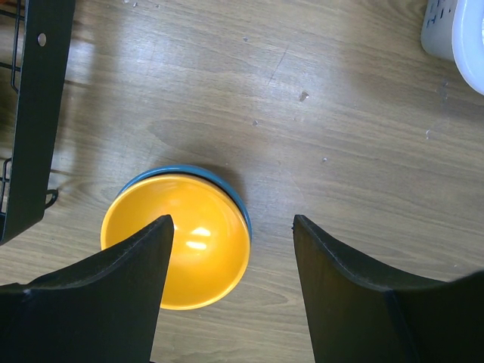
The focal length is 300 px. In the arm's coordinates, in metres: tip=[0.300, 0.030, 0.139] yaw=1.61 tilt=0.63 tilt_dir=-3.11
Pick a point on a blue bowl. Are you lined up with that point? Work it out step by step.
Blue bowl: pixel (193, 170)
Going straight down, the gripper lands at: (236, 170)
Error right in the picture: about -0.032 m
Error up in the picture: about 0.010 m
Picture right, in the arm's axes = (cos(yaw), sin(yaw)) = (cos(1.61), sin(1.61)) = (-0.039, 0.999)
Picture up, in the arm's axes = (-sin(yaw), cos(yaw)) = (-0.999, -0.039)
Move = error right * picture right + error up * picture up = -0.032 * (-0.039, 0.999) + 0.010 * (-0.999, -0.039) = (-0.009, -0.032) m
New position = tip + move = (0.300, 0.030) + (-0.009, -0.032) = (0.291, -0.002) m
Length of the move = sqrt((-0.009)^2 + (-0.032)^2) = 0.033 m
Lined up (within 0.02 m)? 0.033 >= 0.02, so no
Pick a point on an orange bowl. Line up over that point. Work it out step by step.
Orange bowl: pixel (209, 259)
Going straight down, the gripper lands at: (236, 170)
Error right in the picture: about -0.025 m
Error up in the picture: about -0.071 m
Picture right, in the arm's axes = (cos(yaw), sin(yaw)) = (cos(1.61), sin(1.61)) = (-0.039, 0.999)
Picture up, in the arm's axes = (-sin(yaw), cos(yaw)) = (-0.999, -0.039)
Move = error right * picture right + error up * picture up = -0.025 * (-0.039, 0.999) + (-0.071) * (-0.999, -0.039) = (0.072, -0.022) m
New position = tip + move = (0.300, 0.030) + (0.072, -0.022) = (0.372, 0.008) m
Length of the move = sqrt(0.072^2 + (-0.022)^2) = 0.075 m
Lined up before the move (within 0.02 m)? 0.075 >= 0.02, so no
